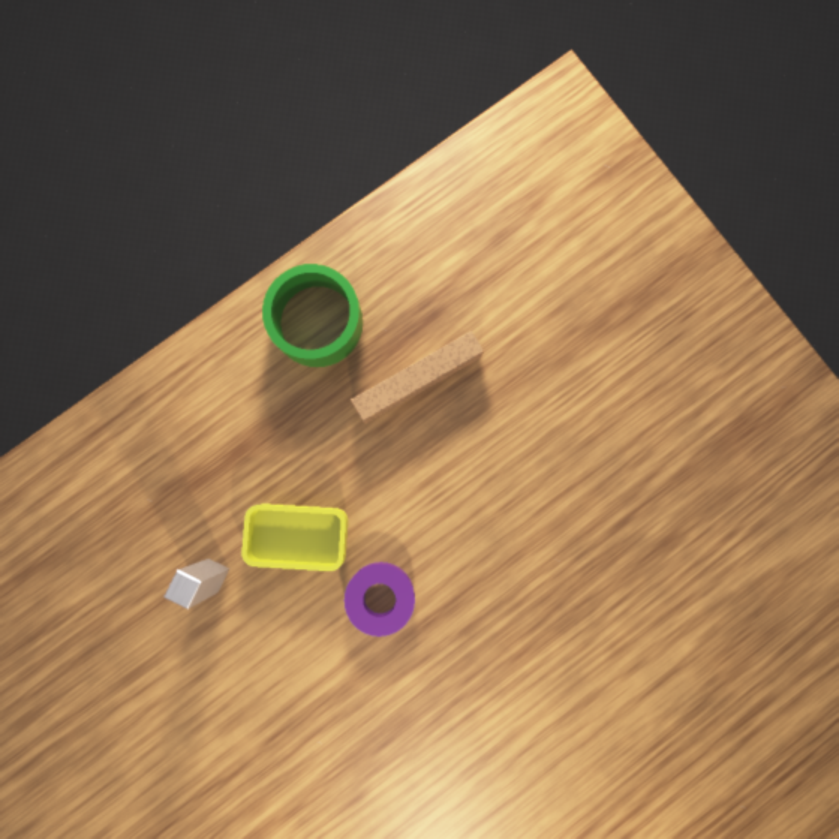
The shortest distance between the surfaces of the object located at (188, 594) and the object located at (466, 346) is 197 mm.
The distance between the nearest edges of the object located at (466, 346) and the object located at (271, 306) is 45 mm.
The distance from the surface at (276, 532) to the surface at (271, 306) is 223 mm.
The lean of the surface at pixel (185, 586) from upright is 89°.
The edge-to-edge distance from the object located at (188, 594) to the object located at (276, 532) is 23 mm.
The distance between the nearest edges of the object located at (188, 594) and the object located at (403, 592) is 119 mm.
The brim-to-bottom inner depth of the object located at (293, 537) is 21 mm.
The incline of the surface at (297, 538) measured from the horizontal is 0°.
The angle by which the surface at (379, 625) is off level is 1°.
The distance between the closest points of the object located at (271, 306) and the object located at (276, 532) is 142 mm.
